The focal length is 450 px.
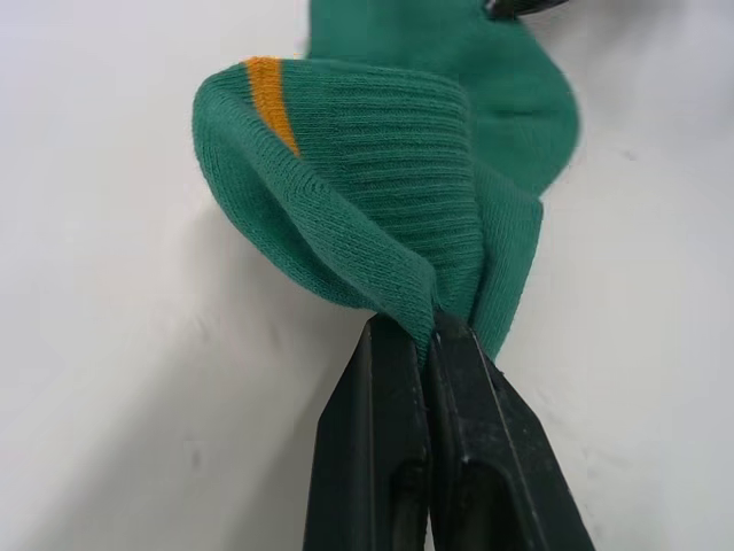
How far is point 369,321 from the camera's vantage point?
0.238 feet

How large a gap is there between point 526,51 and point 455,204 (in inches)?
3.76

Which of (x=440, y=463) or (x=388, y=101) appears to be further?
(x=388, y=101)

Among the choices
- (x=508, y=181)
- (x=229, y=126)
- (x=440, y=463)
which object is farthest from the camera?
(x=508, y=181)

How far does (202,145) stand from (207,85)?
0.51 inches

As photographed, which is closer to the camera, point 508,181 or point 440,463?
point 440,463

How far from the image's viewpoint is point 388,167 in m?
0.10

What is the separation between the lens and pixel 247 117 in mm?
86

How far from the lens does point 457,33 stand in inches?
6.15

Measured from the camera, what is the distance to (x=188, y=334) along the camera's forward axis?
0.378ft

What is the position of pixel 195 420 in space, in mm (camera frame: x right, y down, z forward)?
(-41, 35, 107)

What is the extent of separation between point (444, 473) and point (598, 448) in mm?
74

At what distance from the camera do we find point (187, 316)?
0.383 ft

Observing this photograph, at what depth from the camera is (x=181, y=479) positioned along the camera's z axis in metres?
0.10

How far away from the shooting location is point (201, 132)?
92 mm

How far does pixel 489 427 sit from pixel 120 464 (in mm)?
86

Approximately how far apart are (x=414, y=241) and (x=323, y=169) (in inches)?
0.95

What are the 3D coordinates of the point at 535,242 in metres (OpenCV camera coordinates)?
(0.043, -0.008, 0.116)

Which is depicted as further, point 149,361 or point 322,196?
point 149,361

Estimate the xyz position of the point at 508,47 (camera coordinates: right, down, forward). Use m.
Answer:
(0.051, -0.082, 0.161)

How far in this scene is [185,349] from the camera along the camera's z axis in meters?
0.11

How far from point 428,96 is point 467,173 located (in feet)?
0.07

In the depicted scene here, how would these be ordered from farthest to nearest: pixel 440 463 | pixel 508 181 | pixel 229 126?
pixel 508 181 > pixel 229 126 > pixel 440 463
